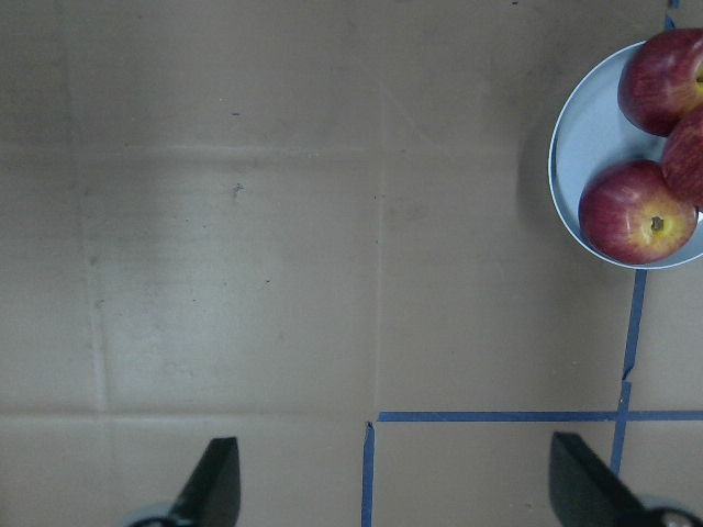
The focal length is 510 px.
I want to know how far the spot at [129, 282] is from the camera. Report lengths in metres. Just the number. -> 0.438
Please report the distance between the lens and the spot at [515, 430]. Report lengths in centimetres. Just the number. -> 47.5
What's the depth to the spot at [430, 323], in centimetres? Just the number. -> 45.3
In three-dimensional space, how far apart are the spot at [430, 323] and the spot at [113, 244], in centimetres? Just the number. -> 28.1
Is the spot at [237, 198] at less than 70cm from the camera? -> yes
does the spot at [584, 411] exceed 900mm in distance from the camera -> no
